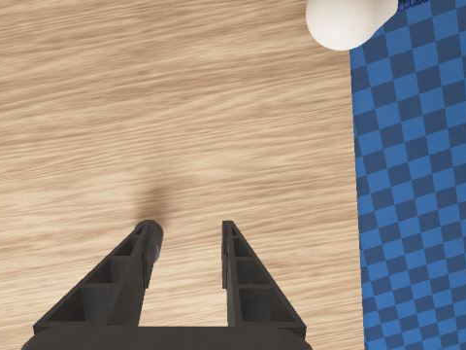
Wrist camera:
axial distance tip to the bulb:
10.4 cm.
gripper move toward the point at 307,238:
Right by 9.2 cm, down by 9.2 cm and forward by 14.9 cm.
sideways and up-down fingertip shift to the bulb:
Right by 9.5 cm and up by 8.9 cm.
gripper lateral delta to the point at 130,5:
Left by 4.6 cm.
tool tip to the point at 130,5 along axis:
15.0 cm.
